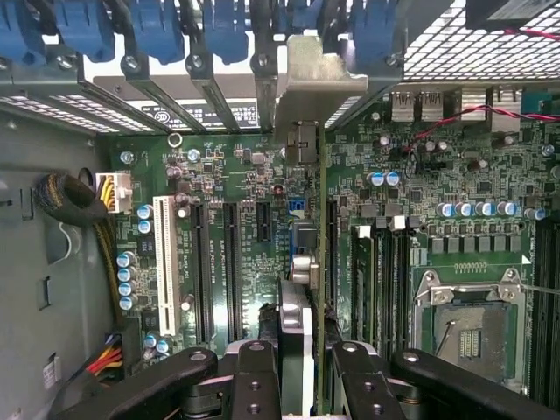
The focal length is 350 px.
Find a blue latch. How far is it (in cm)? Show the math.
Pixel: (158, 31)
Edge pixels: (134, 35), (179, 26)
Size in the image = sqrt((179 - 134)**2 + (35 - 26)**2) = 46 px
Actual size ~ 1.2 cm
Depth = focal length * actual size / size in the image = 350 * 1.2 / 46 = 9.1 cm
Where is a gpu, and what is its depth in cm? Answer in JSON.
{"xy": [297, 323], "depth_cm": 12.2}
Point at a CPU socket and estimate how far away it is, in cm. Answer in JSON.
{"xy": [468, 328], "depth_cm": 22.8}
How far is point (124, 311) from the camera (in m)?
0.22
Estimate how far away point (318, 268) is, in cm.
13.3
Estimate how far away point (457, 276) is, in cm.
22.7
